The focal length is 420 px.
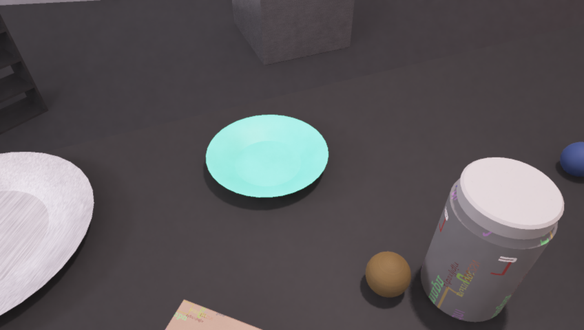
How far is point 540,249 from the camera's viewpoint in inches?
11.53

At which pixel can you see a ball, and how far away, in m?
[388, 274], 0.359 m

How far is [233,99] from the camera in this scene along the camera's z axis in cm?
219.7

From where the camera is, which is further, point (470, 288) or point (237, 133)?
point (237, 133)

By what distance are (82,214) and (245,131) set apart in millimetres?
207

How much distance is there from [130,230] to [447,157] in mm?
375

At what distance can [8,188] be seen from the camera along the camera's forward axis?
0.477 meters

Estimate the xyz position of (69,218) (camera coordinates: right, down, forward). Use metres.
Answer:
(-0.229, 0.056, 0.436)

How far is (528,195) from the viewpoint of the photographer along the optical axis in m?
0.295

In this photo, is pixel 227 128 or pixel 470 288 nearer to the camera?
pixel 470 288

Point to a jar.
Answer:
[489, 236]

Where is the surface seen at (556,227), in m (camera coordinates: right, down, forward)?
(0.186, 0.044, 0.298)

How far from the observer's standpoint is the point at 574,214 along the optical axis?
0.452 m

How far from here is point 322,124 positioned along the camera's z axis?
1.852 feet

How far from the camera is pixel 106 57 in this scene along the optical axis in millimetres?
2512

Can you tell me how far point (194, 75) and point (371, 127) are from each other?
1.972m

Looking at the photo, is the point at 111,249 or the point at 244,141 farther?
the point at 244,141

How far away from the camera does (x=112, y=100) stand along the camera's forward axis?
7.210 feet

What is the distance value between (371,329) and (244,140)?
0.891 feet

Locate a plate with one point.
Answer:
(266, 156)
